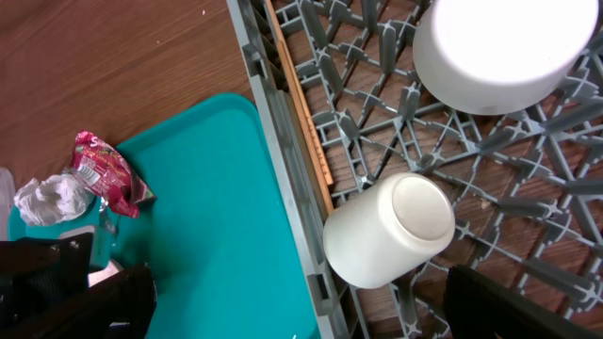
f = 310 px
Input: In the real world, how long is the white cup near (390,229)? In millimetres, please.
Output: 92
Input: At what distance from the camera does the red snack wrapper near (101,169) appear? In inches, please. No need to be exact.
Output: 15
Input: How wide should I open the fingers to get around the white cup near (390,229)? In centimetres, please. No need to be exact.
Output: 6
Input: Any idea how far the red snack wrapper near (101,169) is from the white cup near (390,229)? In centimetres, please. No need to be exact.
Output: 36
